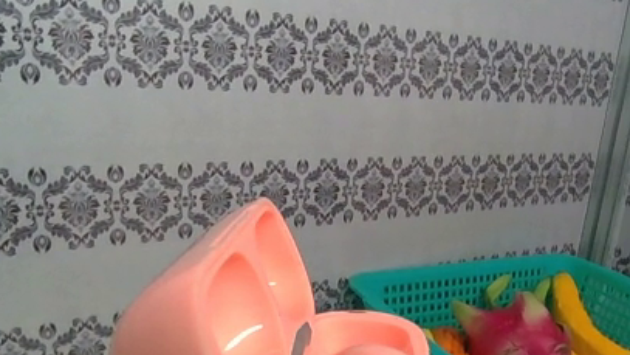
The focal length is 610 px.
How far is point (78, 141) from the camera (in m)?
0.487
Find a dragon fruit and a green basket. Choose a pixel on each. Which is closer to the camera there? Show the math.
Dragon fruit: pixel (516, 340), depth: about 60.2 cm
Green basket: pixel (410, 296), depth: about 71.6 cm
Compare the depths: 60.2 < 71.6
Answer: dragon fruit
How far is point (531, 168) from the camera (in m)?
0.797
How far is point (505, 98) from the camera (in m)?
0.735
